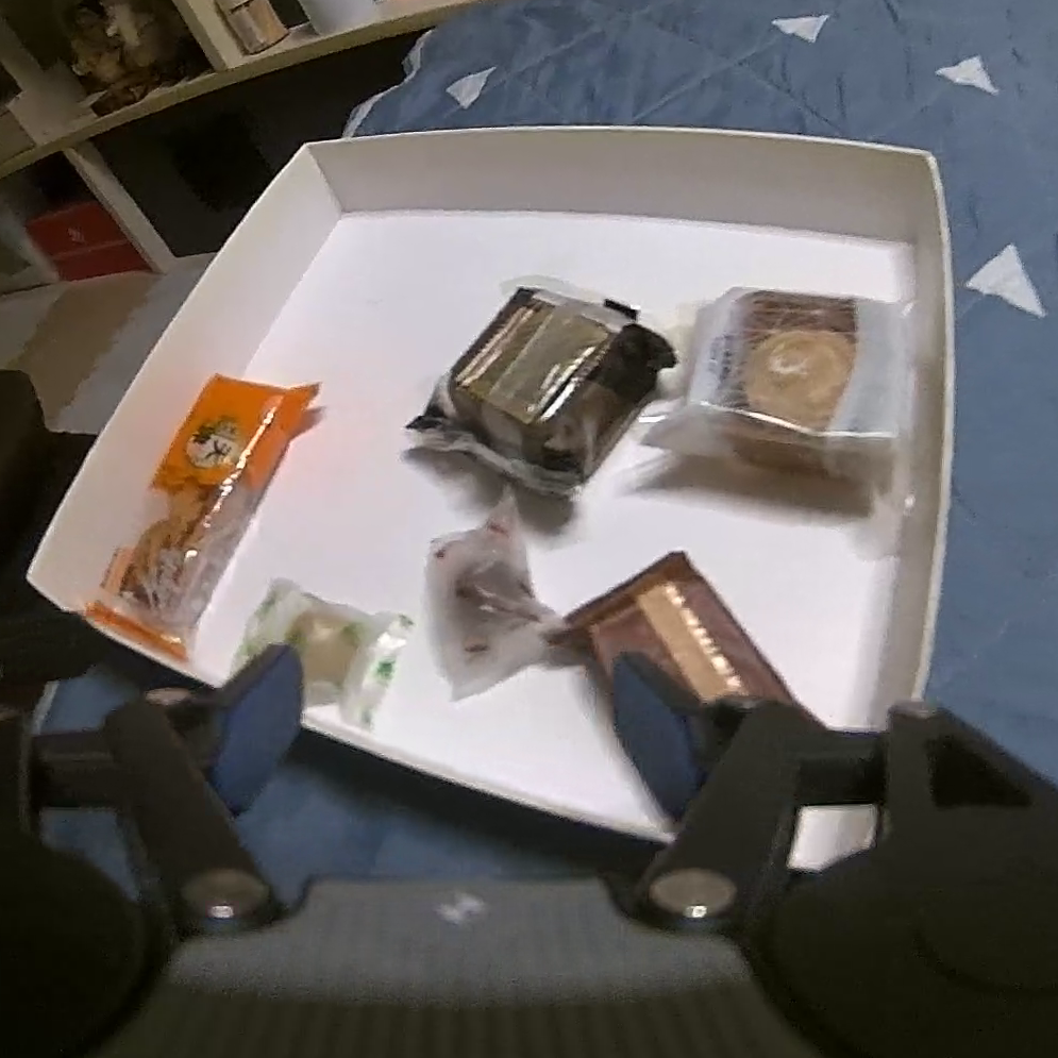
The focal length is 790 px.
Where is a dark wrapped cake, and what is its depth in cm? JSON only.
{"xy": [544, 389], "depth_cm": 27.0}
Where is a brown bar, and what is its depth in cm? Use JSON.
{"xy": [672, 634], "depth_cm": 23.2}
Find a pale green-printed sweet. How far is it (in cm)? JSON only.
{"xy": [334, 650], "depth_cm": 26.8}
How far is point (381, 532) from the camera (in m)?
0.308
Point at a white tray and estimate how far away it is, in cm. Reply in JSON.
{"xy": [927, 421], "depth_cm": 22.7}
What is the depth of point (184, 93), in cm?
75.6
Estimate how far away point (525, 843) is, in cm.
22.4
